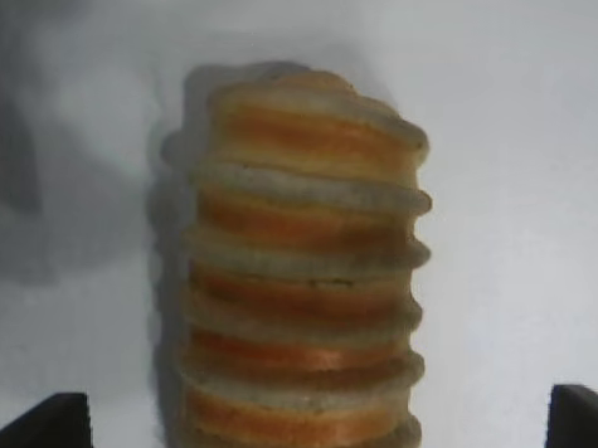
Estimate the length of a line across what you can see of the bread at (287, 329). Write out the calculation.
True span ≈ 4.5 cm
Edges: (189, 326), (409, 334)
Span in the image = √((409 − 189)² + (334 − 326)²) = 220 px
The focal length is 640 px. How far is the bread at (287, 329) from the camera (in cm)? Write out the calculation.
Depth = focal length × true span ÷ span in the image = 640 × 4.5 ÷ 220 = 13.1 cm
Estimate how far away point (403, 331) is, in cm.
12.7
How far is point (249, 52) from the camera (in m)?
0.148
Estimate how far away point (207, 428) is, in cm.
12.8
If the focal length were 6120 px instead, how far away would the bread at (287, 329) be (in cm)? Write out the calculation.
Depth = focal length × true span ÷ span in the image = 6120 × 4.5 ÷ 220 = 125.2 cm
